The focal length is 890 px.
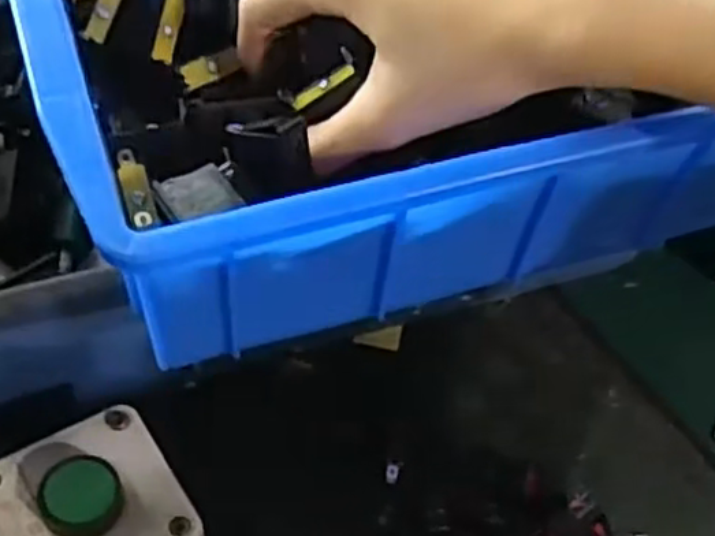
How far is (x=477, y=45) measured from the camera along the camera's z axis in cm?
27.5

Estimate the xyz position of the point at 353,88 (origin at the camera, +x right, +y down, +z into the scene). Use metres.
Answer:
(-0.001, -0.061, 0.309)

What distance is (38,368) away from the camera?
1.231 ft

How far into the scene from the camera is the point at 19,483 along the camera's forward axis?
32.9cm

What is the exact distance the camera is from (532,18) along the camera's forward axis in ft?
0.878

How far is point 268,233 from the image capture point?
10.49 inches

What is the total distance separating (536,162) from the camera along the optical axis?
28.8 centimetres

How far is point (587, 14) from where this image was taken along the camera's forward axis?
26.1 cm

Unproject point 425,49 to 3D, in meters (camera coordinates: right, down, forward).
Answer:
(0.021, -0.067, 0.282)

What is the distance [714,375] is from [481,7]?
25.5cm

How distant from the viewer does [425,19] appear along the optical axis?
11.08 inches

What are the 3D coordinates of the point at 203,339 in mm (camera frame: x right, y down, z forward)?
(-52, 24, 299)

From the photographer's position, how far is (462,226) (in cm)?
30.2
